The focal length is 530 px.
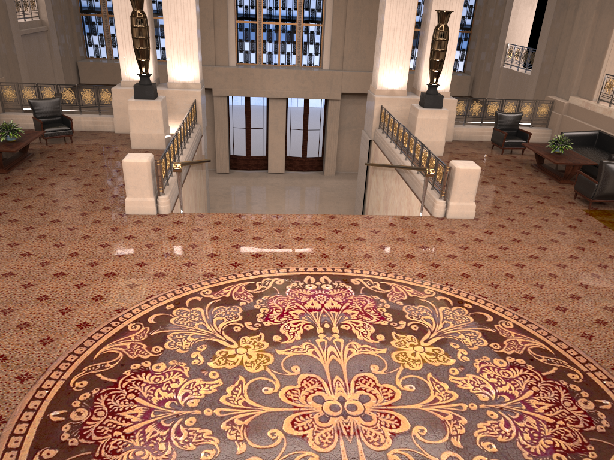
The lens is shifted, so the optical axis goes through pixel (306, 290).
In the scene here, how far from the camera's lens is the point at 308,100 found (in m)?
18.9

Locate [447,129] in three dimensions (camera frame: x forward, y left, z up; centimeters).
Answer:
(1259, -335, 384)

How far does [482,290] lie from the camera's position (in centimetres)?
623

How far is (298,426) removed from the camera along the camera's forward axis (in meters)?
4.14

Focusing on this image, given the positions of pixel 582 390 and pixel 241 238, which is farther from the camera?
pixel 241 238

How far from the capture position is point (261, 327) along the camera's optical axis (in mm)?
5338

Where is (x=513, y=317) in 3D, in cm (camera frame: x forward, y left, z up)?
(573, -224, -29)

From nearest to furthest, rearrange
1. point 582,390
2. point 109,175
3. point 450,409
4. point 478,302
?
point 450,409 < point 582,390 < point 478,302 < point 109,175

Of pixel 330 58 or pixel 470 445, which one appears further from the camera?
pixel 330 58

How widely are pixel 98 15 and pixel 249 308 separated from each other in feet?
53.5

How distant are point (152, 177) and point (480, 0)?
15457 millimetres

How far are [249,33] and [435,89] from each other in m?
9.58

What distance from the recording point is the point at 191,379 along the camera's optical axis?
459 cm

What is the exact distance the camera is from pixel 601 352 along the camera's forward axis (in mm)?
5209

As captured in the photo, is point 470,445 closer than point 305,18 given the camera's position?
Yes

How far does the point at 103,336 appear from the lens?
5.09 meters

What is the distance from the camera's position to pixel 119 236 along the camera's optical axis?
7.11 m

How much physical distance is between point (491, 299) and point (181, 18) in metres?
9.24

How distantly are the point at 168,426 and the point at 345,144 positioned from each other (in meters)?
17.3

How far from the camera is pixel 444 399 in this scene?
4.51 meters

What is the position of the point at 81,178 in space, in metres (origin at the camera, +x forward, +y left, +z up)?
(9.13, 3.89, 1.93)

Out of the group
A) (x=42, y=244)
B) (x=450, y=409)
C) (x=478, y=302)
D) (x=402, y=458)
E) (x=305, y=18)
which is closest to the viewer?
(x=402, y=458)

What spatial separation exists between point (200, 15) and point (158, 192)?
12089 millimetres
